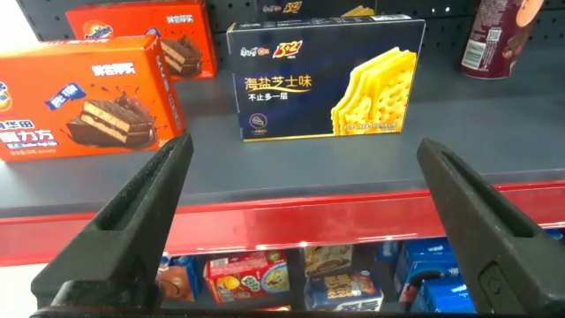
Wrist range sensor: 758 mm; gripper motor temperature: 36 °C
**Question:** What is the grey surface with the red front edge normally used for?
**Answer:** Displaying or storing goods

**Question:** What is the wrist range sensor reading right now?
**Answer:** 758 mm

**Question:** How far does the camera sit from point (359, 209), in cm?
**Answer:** 23.4

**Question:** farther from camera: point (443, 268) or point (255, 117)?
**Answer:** point (443, 268)

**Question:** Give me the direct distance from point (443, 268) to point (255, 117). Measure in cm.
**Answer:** 42.9

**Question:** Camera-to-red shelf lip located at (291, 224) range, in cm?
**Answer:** 23.7

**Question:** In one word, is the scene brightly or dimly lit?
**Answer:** Brightly

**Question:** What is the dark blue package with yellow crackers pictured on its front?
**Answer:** A box of crackers

